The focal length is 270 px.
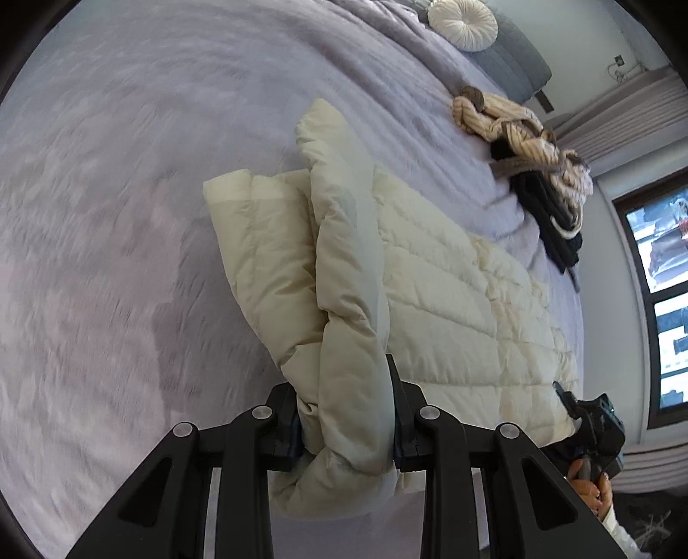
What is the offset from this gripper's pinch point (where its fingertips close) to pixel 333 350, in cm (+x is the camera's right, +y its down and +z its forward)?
(-0.3, -1.7, -4.6)

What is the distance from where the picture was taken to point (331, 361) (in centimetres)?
8.3

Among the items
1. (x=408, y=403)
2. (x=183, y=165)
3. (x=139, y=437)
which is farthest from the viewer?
(x=183, y=165)

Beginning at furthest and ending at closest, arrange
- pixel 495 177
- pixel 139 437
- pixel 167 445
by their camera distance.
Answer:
pixel 495 177, pixel 139 437, pixel 167 445

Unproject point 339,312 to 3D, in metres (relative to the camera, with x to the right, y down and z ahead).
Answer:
(-0.001, 0.006, 0.091)

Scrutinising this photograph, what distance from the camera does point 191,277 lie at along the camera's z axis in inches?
6.48

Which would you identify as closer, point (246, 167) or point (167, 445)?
point (167, 445)

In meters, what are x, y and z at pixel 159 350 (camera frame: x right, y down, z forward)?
(-0.119, 0.037, 0.140)

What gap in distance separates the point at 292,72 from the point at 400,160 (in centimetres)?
20.5

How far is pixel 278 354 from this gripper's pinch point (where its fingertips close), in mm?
44

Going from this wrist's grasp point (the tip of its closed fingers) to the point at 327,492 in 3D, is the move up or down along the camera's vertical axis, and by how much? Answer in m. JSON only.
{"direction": "down", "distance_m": 0.031}

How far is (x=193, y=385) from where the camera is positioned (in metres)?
0.146

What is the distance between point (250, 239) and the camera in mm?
123

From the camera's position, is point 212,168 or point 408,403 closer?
point 408,403

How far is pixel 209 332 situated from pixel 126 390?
0.074 metres

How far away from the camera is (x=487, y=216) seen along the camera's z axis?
0.413 metres

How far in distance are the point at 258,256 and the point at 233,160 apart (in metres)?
0.146

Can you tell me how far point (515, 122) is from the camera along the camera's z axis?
490mm

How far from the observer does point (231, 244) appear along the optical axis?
120 mm

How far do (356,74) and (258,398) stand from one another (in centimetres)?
50.8

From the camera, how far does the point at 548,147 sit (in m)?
0.456

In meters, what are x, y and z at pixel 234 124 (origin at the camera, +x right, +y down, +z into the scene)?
(-0.109, -0.169, 0.212)

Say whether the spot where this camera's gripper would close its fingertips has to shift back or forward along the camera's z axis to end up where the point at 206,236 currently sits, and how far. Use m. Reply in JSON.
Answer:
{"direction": "forward", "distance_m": 0.047}

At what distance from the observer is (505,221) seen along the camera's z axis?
1.483 feet

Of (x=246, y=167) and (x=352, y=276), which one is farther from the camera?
(x=246, y=167)

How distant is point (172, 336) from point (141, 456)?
0.087 meters

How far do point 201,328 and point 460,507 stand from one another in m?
0.172
